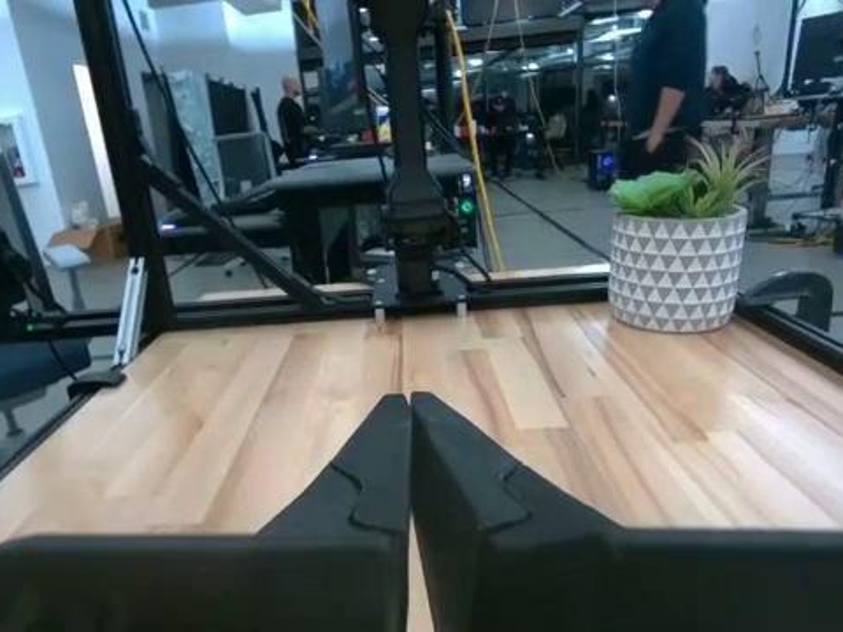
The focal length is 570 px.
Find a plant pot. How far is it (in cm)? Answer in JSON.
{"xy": [673, 255], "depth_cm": 59.3}
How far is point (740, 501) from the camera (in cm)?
35.8
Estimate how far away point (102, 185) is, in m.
5.808
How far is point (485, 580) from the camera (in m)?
0.062
